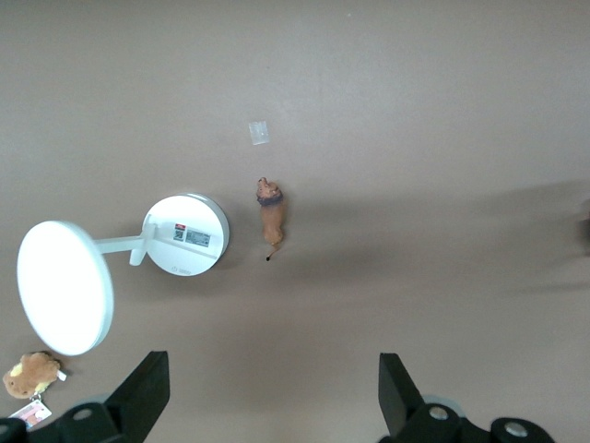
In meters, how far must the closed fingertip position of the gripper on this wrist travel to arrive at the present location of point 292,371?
0.451

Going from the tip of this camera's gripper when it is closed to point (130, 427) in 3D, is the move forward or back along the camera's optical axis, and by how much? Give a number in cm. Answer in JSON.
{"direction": "back", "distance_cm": 4.8}

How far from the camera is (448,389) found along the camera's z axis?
57.8 cm

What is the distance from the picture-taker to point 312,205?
1.710 ft

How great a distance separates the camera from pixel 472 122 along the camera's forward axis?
0.489m

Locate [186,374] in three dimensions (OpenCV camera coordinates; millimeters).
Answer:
(-184, 246, 589)

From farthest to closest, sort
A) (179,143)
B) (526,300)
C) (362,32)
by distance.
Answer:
(526,300), (179,143), (362,32)

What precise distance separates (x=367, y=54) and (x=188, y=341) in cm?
50.6

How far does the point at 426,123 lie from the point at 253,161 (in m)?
0.246

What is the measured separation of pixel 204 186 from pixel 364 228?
24.2cm

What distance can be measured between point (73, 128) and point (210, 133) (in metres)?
0.199

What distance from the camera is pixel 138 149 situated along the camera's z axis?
51.2cm

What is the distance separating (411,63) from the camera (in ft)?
1.558

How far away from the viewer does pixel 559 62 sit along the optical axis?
46.8 cm

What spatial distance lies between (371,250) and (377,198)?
0.255ft

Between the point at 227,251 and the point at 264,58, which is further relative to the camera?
the point at 227,251

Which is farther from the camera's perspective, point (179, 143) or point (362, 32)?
point (179, 143)

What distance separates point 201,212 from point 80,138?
210mm

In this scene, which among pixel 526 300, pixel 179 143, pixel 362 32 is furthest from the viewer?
pixel 526 300

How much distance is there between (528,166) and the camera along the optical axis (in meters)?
0.499

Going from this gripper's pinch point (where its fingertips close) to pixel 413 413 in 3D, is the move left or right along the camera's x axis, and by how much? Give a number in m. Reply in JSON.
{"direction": "right", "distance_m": 0.046}

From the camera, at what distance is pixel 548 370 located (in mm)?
564

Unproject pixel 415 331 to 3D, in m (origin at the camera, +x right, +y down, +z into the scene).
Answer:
(0.184, 0.166, 0.558)

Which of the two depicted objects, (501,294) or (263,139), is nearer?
(263,139)

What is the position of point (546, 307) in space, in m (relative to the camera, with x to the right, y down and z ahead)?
(0.380, 0.126, 0.542)

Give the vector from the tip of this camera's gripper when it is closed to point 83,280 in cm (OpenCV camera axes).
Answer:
(-16.1, -1.9, 12.0)

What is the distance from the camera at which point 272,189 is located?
1.477 feet
